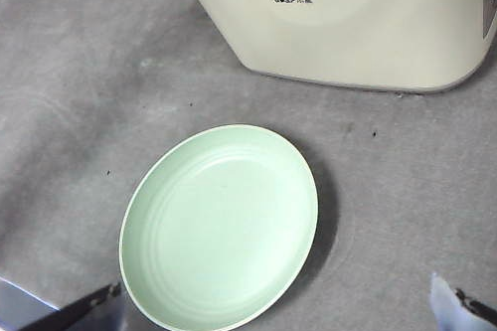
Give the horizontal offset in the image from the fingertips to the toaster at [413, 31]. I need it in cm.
9.3 cm right or so.
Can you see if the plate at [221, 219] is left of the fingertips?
yes
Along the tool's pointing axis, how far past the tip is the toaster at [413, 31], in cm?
22.9 cm.
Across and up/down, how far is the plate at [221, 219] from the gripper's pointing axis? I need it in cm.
Go 5.8 cm left and 9.0 cm down.
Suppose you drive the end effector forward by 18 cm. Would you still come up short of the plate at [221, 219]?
yes
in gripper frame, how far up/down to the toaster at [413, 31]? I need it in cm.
Go 7.4 cm up.
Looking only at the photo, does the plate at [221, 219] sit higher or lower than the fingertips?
In the photo, the plate at [221, 219] appears higher than the fingertips.
